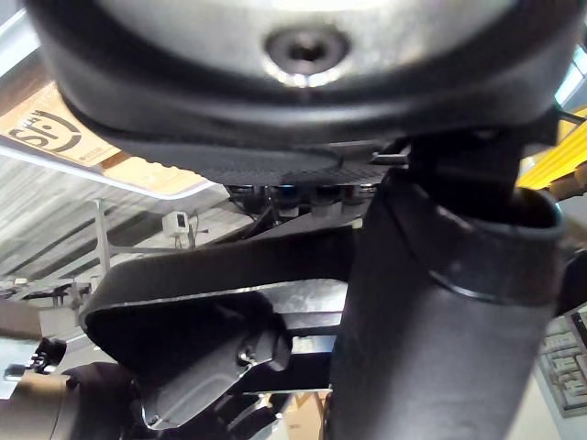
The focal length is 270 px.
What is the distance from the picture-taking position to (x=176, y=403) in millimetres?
142

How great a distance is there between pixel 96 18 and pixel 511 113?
0.210ft

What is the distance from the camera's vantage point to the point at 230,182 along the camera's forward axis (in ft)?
0.298

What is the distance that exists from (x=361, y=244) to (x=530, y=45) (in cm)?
4.7

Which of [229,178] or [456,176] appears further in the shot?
[229,178]

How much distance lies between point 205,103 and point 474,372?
0.066 m

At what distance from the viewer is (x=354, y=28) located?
36mm

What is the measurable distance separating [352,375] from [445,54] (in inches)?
2.75

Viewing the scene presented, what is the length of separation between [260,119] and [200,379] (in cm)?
14.5

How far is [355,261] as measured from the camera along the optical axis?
73 millimetres

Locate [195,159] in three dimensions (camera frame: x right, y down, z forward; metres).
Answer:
(-0.024, -0.017, 0.059)

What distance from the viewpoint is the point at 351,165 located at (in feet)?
0.209

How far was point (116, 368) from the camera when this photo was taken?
17.6 centimetres

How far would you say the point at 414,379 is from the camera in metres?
0.053

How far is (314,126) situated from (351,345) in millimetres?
54

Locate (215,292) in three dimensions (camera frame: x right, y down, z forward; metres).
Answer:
(-0.038, 0.024, 0.115)

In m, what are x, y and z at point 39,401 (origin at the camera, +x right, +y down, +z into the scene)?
(-0.151, 0.094, 0.151)

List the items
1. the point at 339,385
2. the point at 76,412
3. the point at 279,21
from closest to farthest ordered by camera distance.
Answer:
the point at 279,21
the point at 339,385
the point at 76,412

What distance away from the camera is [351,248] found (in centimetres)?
11.5

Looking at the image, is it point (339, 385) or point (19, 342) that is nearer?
point (339, 385)

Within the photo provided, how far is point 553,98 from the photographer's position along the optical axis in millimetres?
45

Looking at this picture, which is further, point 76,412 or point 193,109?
point 76,412

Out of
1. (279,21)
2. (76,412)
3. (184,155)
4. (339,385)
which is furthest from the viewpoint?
(76,412)
